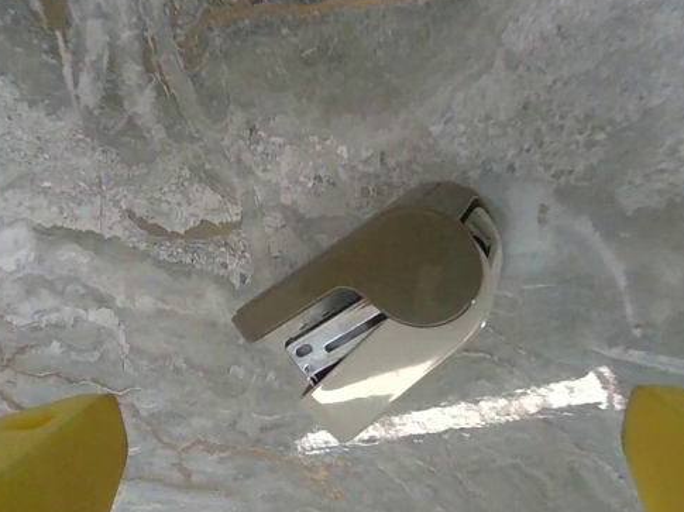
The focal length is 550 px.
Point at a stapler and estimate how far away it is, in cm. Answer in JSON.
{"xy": [384, 305], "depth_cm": 11.6}
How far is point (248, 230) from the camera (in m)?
0.15
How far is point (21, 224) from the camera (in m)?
0.18
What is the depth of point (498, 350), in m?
0.14
